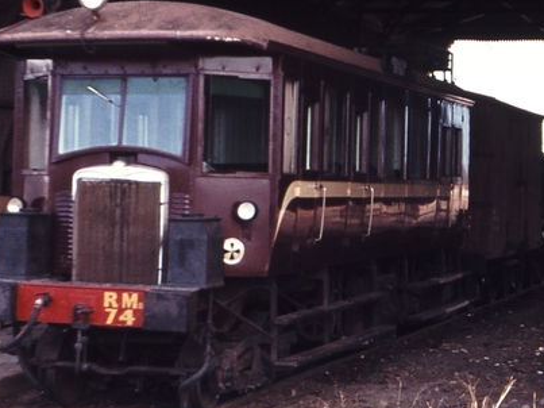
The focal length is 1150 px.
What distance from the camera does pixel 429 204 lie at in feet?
46.9

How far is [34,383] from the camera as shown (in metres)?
9.81

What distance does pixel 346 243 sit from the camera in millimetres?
11484

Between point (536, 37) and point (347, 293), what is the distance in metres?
22.6

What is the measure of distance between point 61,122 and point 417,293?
6177 millimetres

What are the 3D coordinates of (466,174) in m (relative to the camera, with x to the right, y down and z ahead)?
(2.74, -0.41, 16.15)

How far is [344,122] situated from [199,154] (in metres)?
2.23

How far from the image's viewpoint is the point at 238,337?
10.1 metres

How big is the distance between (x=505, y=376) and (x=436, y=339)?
253 centimetres

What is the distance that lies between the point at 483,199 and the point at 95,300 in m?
9.53

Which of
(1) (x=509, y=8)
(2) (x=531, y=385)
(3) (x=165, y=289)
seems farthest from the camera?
(1) (x=509, y=8)

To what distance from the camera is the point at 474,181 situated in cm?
1717

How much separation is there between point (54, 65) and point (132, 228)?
1.70 m

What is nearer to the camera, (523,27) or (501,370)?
(501,370)

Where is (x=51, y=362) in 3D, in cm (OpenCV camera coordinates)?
(-179, 129, 960)

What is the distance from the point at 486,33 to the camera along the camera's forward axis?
33219mm

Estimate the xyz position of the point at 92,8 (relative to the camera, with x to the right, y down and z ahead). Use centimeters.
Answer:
(-154, -167, 987)

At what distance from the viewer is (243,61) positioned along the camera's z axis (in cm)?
973

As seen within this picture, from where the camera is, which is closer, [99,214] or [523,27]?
[99,214]

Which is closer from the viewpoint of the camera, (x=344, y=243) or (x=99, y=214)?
(x=99, y=214)

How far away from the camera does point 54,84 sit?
10109mm

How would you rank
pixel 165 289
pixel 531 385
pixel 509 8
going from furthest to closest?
pixel 509 8
pixel 531 385
pixel 165 289

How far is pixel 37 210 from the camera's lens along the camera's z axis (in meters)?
10.1
